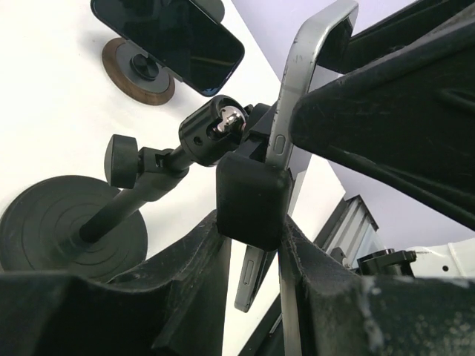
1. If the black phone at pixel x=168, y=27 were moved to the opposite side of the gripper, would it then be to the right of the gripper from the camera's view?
Yes.
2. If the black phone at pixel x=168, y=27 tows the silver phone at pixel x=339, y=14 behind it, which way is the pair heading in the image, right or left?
Left.
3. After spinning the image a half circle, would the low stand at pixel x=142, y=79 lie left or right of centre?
Right.
